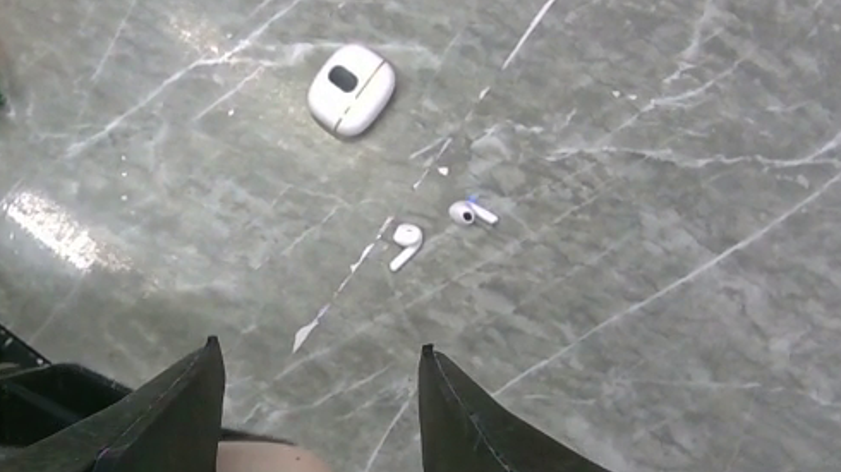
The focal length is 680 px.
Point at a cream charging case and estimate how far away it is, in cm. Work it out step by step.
Location: (352, 88)
Edge pixels: (323, 126), (378, 56)
Span in the image = sqrt((378 - 323)^2 + (126 - 56)^2) = 89 px
True span: about 5.4 cm
Depth = focal length * true span / span in the image = 680 * 5.4 / 89 = 41.3 cm
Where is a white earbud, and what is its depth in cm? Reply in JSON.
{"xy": [409, 234], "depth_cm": 42.8}
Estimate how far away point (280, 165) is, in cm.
43.9
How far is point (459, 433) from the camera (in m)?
0.097
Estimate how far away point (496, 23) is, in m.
0.434
